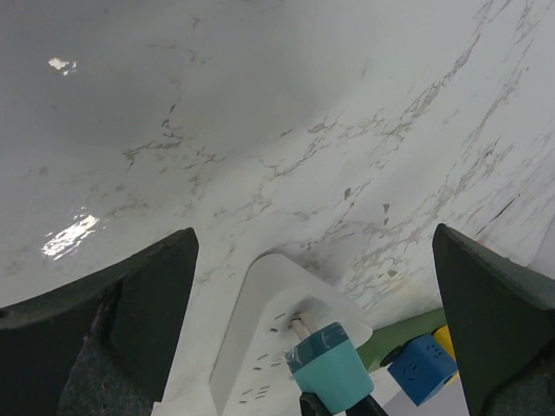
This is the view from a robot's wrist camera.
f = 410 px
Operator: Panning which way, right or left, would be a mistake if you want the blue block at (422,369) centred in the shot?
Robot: Left
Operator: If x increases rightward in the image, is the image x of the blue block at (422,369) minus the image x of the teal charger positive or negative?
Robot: Positive
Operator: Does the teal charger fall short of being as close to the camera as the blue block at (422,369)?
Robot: No
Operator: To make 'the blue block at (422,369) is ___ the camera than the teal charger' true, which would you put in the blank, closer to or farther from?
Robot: Farther from
